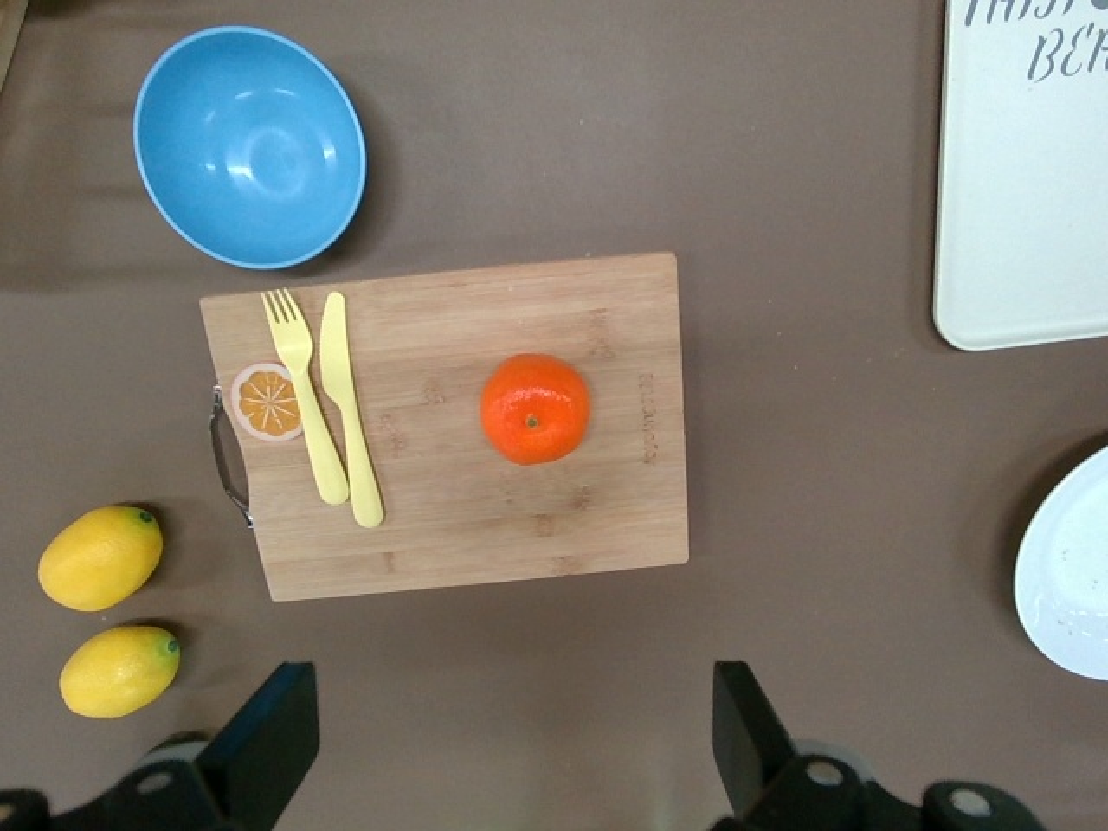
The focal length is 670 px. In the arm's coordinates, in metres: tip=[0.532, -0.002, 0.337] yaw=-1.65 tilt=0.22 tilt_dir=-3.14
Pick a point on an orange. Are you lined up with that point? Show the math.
Orange: at (537, 397)
Spot straight below the gripper: (533, 388)
Error right in the picture ~ 0.001 m
Error up in the picture ~ -0.005 m
Picture right, in the arm's axes = (cos(yaw), sin(yaw)) = (cos(-1.65), sin(-1.65)) = (-0.079, -0.997)
Picture up, in the arm's axes = (-sin(yaw), cos(yaw)) = (0.997, -0.079)
Move = error right * picture right + error up * picture up = 0.001 * (-0.079, -0.997) + (-0.005) * (0.997, -0.079) = (-0.005, -0.001) m
New position = tip + move = (0.532, -0.002) + (-0.005, -0.001) = (0.527, -0.003) m
Length of the move = sqrt((-0.005)**2 + (-0.001)**2) = 0.005 m
Lined up (within 0.02 m)? 0.005 < 0.02, so yes
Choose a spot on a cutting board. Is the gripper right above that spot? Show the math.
Cutting board: at (471, 518)
Spot straight below the gripper: (533, 388)
Error right in the picture ~ -0.052 m
Error up in the picture ~ -0.113 m
Picture right, in the arm's axes = (cos(yaw), sin(yaw)) = (cos(-1.65), sin(-1.65)) = (-0.079, -0.997)
Picture up, in the arm's axes = (-sin(yaw), cos(yaw)) = (0.997, -0.079)
Move = error right * picture right + error up * picture up = -0.052 * (-0.079, -0.997) + (-0.113) * (0.997, -0.079) = (-0.109, 0.061) m
New position = tip + move = (0.532, -0.002) + (-0.109, 0.061) = (0.423, 0.059) m
Length of the move = sqrt((-0.109)**2 + 0.061**2) = 0.125 m
Lined up (within 0.02 m)? 0.125 >= 0.02, so no
